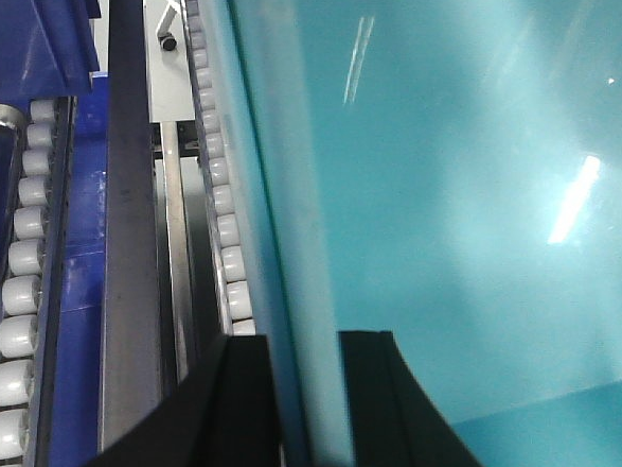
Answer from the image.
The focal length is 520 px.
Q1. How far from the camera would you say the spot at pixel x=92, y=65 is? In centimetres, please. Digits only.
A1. 52.6

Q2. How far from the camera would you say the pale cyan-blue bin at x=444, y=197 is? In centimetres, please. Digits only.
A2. 21.5

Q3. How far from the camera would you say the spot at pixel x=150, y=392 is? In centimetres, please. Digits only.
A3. 34.1

